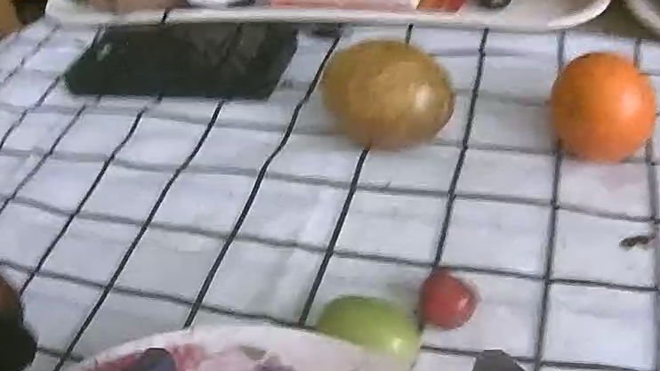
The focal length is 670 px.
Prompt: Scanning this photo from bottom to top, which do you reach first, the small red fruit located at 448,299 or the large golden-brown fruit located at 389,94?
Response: the small red fruit

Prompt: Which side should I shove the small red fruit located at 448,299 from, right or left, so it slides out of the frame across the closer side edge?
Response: left

